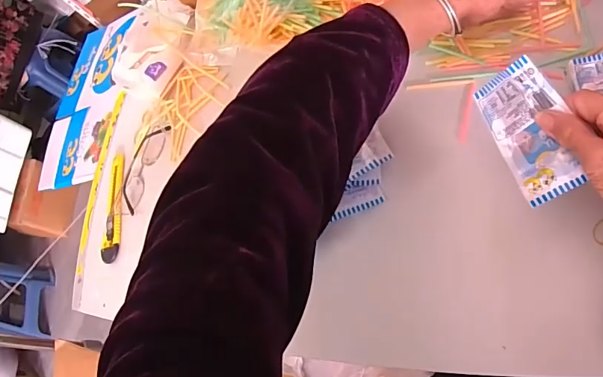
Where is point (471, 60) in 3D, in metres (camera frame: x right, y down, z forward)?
(0.150, -0.121, 0.393)

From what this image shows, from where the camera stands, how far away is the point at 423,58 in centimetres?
41.9

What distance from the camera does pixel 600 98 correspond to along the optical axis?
0.797ft

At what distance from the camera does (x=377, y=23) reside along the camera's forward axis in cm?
30.4

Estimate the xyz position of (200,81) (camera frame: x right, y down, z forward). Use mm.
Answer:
(-138, -137, 583)

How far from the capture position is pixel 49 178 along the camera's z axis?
3.828 ft

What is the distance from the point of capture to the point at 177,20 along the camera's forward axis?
1.976ft

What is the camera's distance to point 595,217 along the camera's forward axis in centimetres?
29.7

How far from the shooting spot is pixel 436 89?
1.333 feet

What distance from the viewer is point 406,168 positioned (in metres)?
0.39

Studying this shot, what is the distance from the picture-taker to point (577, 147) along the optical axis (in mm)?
251
